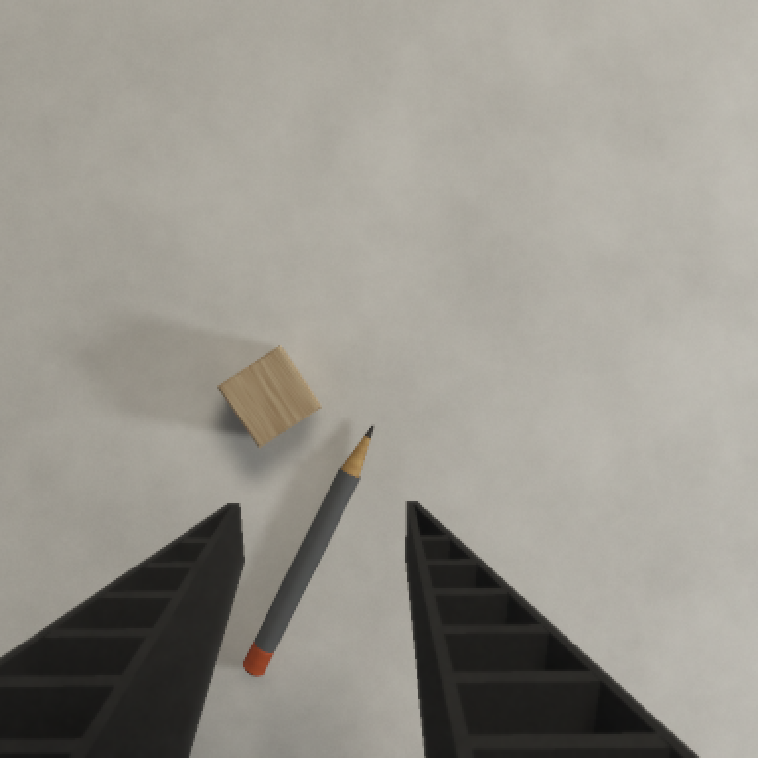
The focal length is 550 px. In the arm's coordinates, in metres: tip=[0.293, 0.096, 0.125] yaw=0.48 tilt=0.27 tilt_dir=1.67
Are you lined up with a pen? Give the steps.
Pen: at (306, 561)
Going straight down, the gripper lands at: (316, 457)
Offset right in the picture ≈ -0.004 m
Offset up in the picture ≈ -0.040 m
Picture right, in the arm's axes = (cos(yaw), sin(yaw)) = (cos(0.48), sin(0.48)) = (0.887, 0.462)
Picture up, in the arm's axes = (-sin(yaw), cos(yaw)) = (-0.462, 0.887)
Move = offset right × picture right + offset up × picture up = -0.004 × (0.887, 0.462) + (-0.040) × (-0.462, 0.887) = (0.015, -0.037) m
Goal = tip + move = (0.293, 0.096) + (0.015, -0.037) = (0.308, 0.059) m
Length of the move = √(0.015² + (-0.037)²) = 0.040 m
Lined up (within 0.02 m)? 0.040 ≥ 0.02, so no
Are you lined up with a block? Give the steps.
Block: at (269, 395)
Going straight down, the gripper lands at: (316, 457)
Offset right in the picture ≈ -0.017 m
Offset up in the picture ≈ 0.028 m
Picture right, in the arm's axes = (cos(yaw), sin(yaw)) = (cos(0.48), sin(0.48)) = (0.887, 0.462)
Picture up, in the arm's axes = (-sin(yaw), cos(yaw)) = (-0.462, 0.887)
Move = offset right × picture right + offset up × picture up = -0.017 × (0.887, 0.462) + 0.028 × (-0.462, 0.887) = (-0.028, 0.017) m
Goal = tip + move = (0.293, 0.096) + (-0.028, 0.017) = (0.265, 0.113) m
Length of the move = √((-0.028)² + 0.017²) = 0.033 m
Lined up (within 0.02 m)? 0.033 ≥ 0.02, so no
